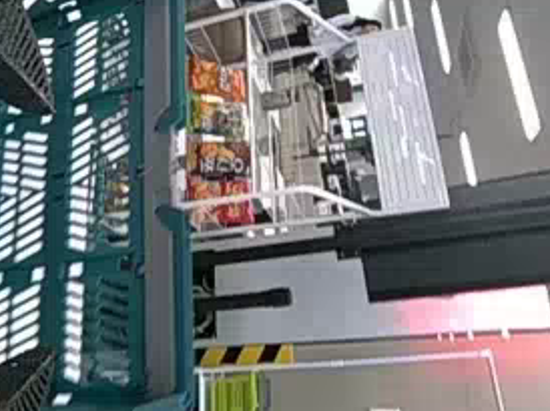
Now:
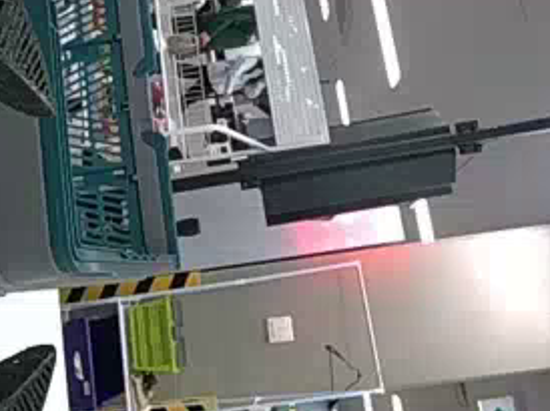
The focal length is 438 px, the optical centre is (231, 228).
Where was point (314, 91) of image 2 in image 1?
[430, 147]
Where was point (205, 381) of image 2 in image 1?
out of view
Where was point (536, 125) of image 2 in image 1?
out of view
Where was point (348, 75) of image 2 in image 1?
[474, 128]
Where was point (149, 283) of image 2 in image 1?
[237, 353]
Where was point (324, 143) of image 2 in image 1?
[442, 208]
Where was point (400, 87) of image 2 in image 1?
[540, 139]
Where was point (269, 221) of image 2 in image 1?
[372, 297]
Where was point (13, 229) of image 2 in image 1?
out of view
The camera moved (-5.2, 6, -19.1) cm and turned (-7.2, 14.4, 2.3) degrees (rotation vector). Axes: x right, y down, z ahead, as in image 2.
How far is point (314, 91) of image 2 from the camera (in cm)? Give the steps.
Same point in image 1: (430, 147)
Lens distortion: small
With the camera's turn undone = (430, 147) rotated by (7.2, -14.4, -2.3) degrees = (308, 91)
Shift in x = 308 - 314 = -6 px, too small to triangulate
Depth: about 162.1 cm
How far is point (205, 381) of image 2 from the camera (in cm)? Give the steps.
Same point in image 1: out of view, so can't triangulate
Depth: about 222.2 cm
